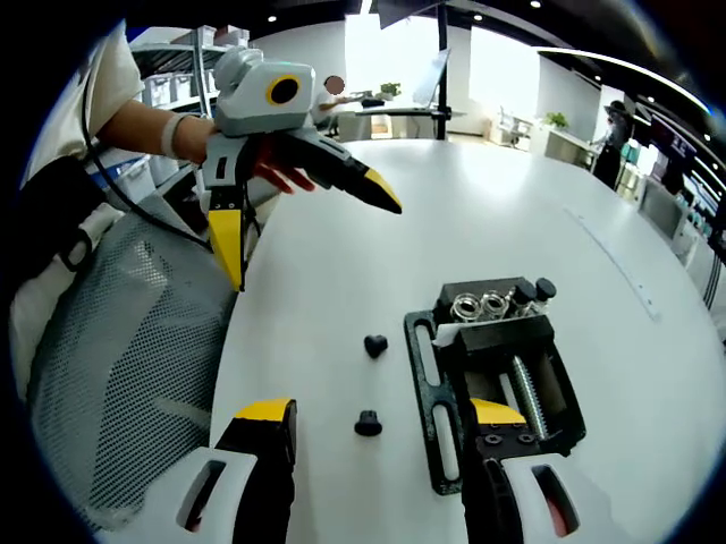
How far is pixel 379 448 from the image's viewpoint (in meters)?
0.14

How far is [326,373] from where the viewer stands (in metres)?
0.18

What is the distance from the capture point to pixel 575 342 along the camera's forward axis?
0.18 meters

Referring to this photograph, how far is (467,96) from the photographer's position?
313.6 cm

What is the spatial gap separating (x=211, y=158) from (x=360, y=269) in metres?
0.18

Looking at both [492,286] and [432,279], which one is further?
[432,279]

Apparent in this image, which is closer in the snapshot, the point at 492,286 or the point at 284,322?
the point at 492,286

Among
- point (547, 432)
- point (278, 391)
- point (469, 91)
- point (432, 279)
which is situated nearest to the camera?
point (547, 432)

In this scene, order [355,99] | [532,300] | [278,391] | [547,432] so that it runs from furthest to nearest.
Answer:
[355,99] > [278,391] > [532,300] > [547,432]

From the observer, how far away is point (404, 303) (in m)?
0.23

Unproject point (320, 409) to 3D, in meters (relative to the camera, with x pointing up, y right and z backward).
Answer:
(-0.092, -0.040, -0.161)

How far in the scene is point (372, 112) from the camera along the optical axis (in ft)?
2.17

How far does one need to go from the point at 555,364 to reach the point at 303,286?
0.856 feet

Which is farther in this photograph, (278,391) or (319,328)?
(319,328)

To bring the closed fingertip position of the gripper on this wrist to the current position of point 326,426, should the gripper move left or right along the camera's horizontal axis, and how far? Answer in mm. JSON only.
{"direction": "left", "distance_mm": 38}

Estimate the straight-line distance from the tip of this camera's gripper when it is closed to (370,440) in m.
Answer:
0.05

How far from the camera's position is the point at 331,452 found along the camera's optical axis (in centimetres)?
13.8

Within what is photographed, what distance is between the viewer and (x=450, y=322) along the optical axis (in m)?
0.17

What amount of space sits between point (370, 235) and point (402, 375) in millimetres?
184

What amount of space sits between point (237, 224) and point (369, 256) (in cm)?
17.2

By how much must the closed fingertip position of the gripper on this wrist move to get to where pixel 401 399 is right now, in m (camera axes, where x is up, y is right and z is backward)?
(-0.022, 0.017, -0.039)

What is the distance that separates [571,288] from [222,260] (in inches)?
13.62

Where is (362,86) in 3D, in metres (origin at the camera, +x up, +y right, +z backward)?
(3.401, -0.183, -3.020)

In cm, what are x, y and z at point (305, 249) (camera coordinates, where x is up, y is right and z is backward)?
(4.6, -8.4, -28.7)

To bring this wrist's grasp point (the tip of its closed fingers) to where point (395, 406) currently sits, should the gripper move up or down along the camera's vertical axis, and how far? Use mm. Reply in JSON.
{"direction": "down", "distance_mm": 26}

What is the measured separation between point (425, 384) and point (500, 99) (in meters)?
5.05

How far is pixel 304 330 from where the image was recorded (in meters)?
0.21
